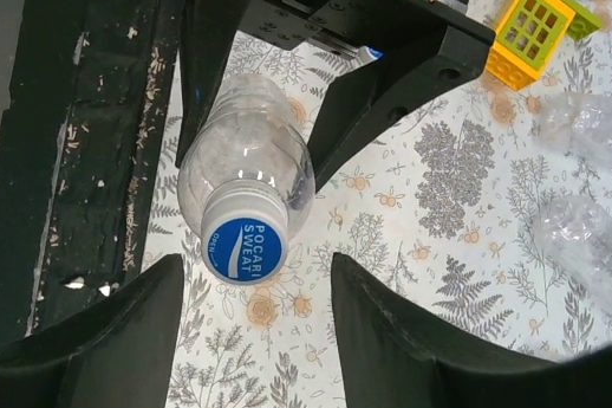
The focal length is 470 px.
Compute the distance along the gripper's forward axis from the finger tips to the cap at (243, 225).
About 1.1 centimetres.

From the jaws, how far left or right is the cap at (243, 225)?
Left by 0.4 centimetres.

